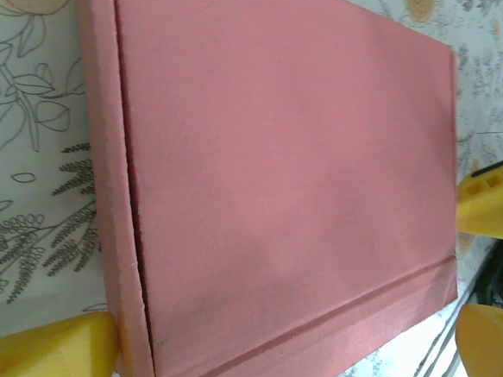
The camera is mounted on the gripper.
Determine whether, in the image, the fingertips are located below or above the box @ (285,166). below
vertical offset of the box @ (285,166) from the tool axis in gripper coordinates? 1.1 in up
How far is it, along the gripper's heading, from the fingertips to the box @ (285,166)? 2.1 in
